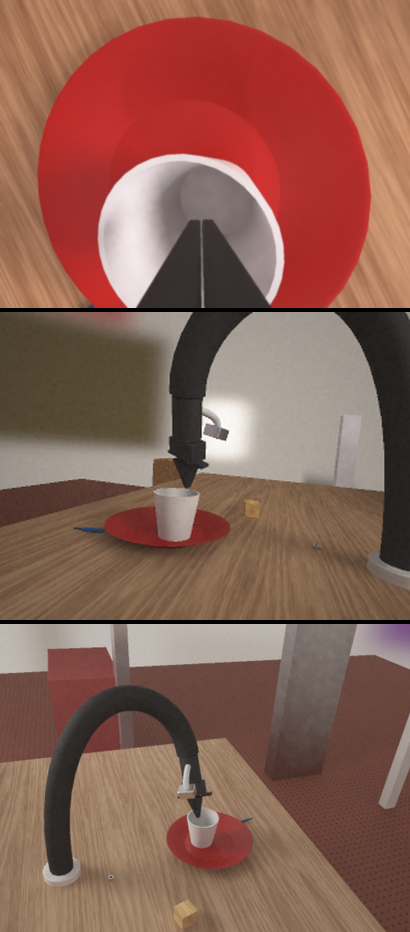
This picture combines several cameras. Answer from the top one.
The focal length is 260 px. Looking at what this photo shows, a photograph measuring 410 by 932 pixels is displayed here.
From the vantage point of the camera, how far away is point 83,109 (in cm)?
20.2

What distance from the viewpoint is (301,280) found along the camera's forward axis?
0.179 m

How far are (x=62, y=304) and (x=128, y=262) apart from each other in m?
0.172

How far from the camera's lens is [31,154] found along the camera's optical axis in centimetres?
23.8

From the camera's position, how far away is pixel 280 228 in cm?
18.9

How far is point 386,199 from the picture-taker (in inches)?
6.96

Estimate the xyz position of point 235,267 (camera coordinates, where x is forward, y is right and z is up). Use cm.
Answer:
(6.9, 0.8, -3.0)

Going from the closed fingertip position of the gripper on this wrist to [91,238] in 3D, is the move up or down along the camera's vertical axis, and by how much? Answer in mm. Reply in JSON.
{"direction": "down", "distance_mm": 42}

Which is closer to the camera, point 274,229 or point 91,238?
point 274,229

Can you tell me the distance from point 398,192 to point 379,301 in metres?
0.081

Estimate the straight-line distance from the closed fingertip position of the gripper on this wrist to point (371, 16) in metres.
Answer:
0.174

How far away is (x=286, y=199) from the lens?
186mm

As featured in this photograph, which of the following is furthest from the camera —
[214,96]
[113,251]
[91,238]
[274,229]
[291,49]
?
[91,238]

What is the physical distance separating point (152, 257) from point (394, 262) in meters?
0.168

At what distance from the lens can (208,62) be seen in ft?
0.589

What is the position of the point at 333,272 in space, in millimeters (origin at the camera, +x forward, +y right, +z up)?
(168, 84, -78)

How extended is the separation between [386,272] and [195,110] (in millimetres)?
180

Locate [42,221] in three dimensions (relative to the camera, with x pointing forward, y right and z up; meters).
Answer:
(0.243, -0.154, -0.064)

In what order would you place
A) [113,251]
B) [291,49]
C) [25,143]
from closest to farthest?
[113,251] → [291,49] → [25,143]

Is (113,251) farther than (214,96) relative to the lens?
No

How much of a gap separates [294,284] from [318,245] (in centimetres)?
3.4

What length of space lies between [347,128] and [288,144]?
3.7 cm

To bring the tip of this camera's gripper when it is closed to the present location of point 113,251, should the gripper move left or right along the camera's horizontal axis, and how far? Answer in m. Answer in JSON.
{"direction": "left", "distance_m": 0.045}

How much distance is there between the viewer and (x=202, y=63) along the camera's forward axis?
0.181 metres

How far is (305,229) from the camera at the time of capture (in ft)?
0.591

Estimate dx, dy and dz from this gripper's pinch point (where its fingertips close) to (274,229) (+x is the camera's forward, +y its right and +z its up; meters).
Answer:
(0.004, 0.031, -0.002)
